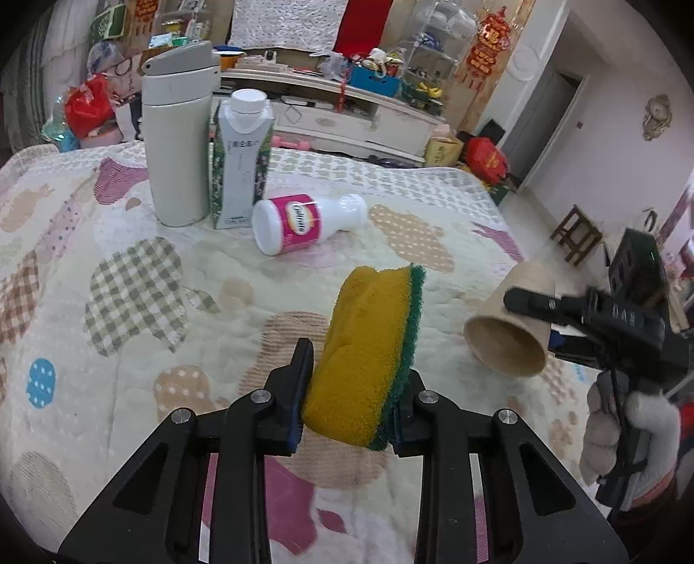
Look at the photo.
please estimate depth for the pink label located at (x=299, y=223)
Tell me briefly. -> Looks like 21.9 centimeters.
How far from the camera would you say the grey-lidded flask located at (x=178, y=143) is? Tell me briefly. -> Looks like 16.8 centimeters.
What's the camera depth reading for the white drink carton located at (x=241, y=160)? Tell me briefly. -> About 19.4 centimeters from the camera.
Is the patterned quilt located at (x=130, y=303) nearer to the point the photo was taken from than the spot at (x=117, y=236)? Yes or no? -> Yes.
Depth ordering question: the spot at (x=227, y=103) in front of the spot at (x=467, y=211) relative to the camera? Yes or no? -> Yes.
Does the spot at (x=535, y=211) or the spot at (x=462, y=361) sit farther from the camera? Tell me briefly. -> My answer is the spot at (x=535, y=211).
